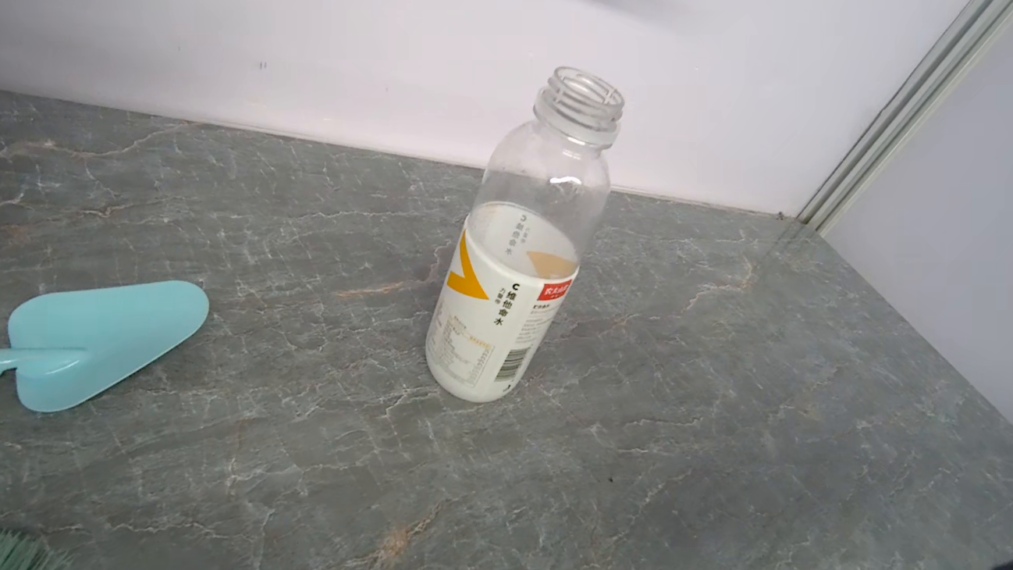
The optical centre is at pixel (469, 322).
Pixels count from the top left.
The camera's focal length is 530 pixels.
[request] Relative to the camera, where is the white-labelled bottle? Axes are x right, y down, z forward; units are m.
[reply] 0.030, -0.056, 0.250
